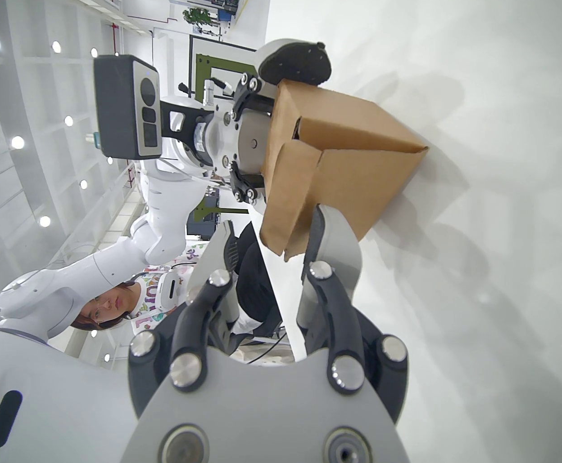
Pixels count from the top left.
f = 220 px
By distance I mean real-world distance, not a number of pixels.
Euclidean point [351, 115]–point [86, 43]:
658 centimetres.
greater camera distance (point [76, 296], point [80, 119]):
Point [80, 119].
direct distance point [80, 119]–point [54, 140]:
76 centimetres.
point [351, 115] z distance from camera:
12 centimetres.
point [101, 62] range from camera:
11 centimetres.
